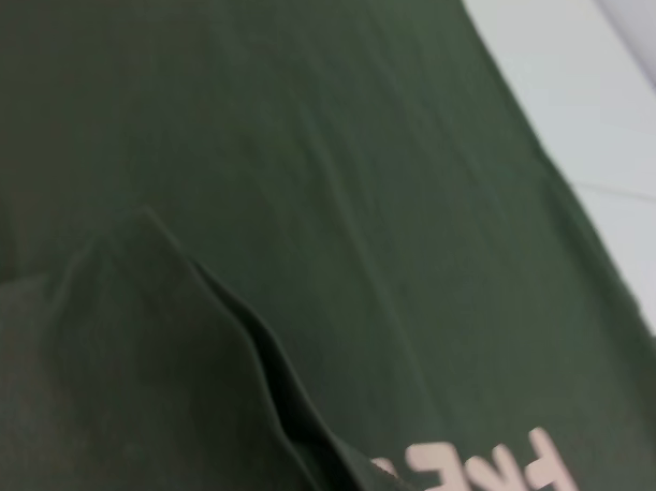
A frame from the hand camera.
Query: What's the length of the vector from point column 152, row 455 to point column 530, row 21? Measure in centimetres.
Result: They're about 62.7 centimetres apart.
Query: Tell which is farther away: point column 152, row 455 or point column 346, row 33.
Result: point column 346, row 33
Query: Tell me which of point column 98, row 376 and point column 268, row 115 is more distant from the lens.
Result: Point column 268, row 115 is deeper.
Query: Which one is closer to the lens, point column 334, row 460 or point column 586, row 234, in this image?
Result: It's point column 334, row 460.
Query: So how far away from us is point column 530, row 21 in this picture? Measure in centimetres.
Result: Looks like 70.3 centimetres.
